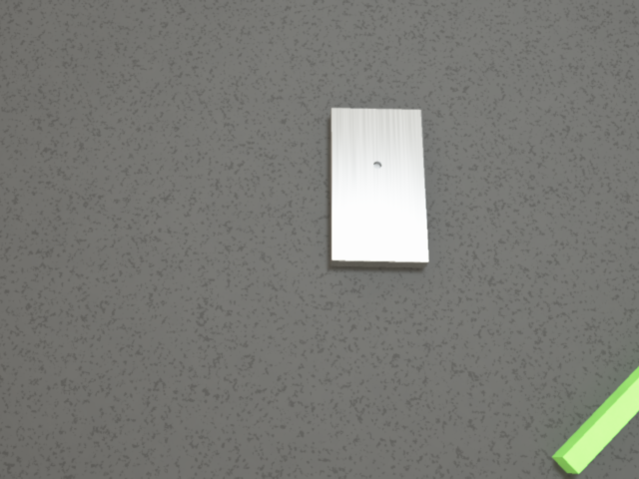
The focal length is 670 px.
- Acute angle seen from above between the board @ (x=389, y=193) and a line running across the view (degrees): 90
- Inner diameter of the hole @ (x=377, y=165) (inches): 0.2
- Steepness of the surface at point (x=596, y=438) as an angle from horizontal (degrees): 0
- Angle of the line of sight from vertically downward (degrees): 18
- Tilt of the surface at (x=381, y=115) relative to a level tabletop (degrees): 0
